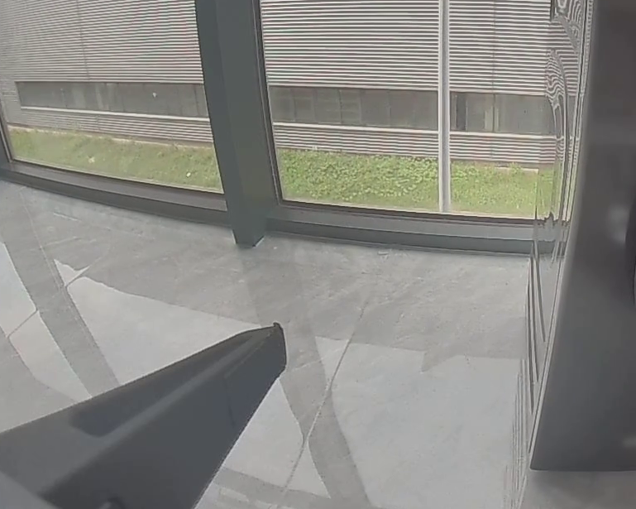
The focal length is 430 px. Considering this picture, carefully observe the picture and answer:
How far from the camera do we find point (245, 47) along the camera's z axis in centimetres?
101.7

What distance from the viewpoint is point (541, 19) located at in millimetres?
742

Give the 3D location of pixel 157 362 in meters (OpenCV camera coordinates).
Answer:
(-0.338, 0.233, 0.955)

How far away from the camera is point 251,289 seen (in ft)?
3.677

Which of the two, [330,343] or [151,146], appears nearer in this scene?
[330,343]

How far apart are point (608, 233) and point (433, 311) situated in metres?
0.638

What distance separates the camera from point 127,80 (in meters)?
1.317

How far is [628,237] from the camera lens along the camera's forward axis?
322 mm

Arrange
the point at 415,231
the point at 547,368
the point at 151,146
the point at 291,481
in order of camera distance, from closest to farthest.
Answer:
the point at 547,368 < the point at 291,481 < the point at 415,231 < the point at 151,146

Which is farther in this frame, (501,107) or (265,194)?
(265,194)

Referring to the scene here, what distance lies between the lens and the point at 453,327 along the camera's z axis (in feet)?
2.960

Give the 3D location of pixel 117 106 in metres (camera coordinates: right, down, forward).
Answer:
(-0.687, -0.439, 1.397)

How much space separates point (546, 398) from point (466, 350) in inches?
13.95

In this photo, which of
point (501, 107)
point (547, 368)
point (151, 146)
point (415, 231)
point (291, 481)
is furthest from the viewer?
point (151, 146)

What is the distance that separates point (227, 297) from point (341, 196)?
40.7cm

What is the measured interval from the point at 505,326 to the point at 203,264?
0.786m

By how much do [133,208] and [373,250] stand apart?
0.869 meters

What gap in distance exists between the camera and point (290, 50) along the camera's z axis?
1.038 m

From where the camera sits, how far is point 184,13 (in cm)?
109.6

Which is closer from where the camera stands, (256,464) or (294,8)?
(256,464)

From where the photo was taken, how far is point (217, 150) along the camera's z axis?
111.9 cm

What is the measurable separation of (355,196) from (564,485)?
86.4 centimetres

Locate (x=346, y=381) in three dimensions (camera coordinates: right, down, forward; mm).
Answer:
(46, 239, 848)
